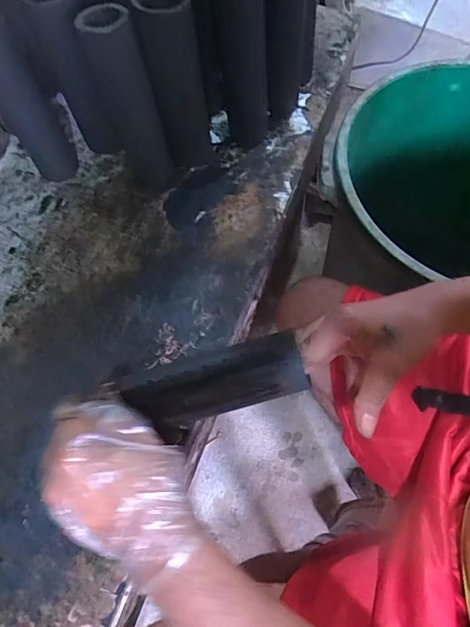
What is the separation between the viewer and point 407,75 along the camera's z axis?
67.0 centimetres

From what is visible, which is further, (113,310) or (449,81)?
(449,81)

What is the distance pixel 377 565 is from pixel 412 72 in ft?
2.326

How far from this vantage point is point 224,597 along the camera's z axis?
240 millimetres

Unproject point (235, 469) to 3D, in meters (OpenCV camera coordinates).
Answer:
(0.003, 0.346, 0.881)

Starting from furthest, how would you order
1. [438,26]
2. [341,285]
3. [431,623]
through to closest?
[438,26] > [341,285] > [431,623]

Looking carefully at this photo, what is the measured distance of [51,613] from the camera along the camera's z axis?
1.092 feet

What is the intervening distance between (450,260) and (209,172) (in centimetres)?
69.2

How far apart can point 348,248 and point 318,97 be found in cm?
30.9

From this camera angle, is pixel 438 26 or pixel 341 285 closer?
pixel 341 285

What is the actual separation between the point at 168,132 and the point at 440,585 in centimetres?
56.9

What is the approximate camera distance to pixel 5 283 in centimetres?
50.9

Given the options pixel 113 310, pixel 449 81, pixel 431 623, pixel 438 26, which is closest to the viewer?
pixel 431 623

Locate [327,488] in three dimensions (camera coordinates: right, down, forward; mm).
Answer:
(205, 386, 857)

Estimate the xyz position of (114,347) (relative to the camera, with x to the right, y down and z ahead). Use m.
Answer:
(-0.126, 0.039, 0.452)

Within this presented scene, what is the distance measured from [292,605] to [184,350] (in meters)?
0.272

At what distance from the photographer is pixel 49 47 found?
484mm

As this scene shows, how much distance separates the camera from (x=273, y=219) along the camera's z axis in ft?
1.726

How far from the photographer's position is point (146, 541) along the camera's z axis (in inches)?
10.23

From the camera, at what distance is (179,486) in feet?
0.920

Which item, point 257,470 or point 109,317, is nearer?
point 109,317

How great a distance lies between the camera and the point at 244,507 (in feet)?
2.773

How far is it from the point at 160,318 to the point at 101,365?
79mm
